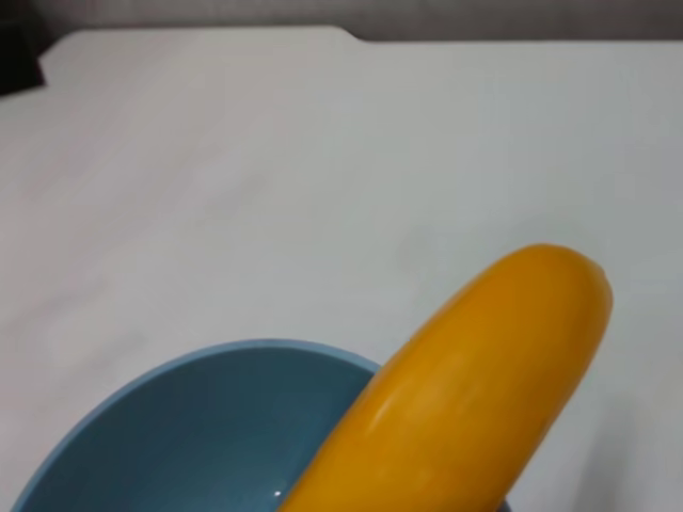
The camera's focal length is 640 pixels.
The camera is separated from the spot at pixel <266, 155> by 499 millimetres.
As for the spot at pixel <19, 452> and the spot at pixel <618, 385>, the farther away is the spot at pixel <19, 452>.
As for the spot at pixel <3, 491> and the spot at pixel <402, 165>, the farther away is the spot at pixel <402, 165>.
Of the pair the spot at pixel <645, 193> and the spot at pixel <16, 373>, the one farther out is the spot at pixel <16, 373>.
